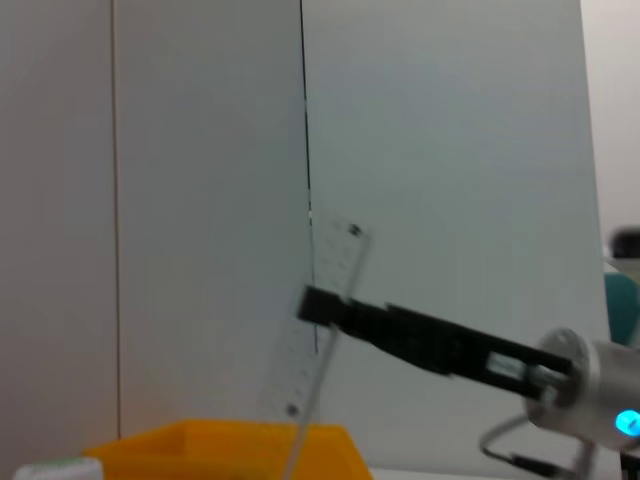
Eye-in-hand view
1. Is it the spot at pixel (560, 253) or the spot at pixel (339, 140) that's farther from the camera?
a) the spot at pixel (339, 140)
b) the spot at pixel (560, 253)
a
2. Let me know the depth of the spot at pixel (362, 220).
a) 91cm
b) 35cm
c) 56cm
a
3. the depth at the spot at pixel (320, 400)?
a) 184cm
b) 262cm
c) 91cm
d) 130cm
c
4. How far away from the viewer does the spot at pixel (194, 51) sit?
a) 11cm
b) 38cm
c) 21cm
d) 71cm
d
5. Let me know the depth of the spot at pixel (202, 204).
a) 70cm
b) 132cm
a
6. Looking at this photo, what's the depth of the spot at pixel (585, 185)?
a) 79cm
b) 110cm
a
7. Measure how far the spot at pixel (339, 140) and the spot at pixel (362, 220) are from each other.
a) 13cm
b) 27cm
a
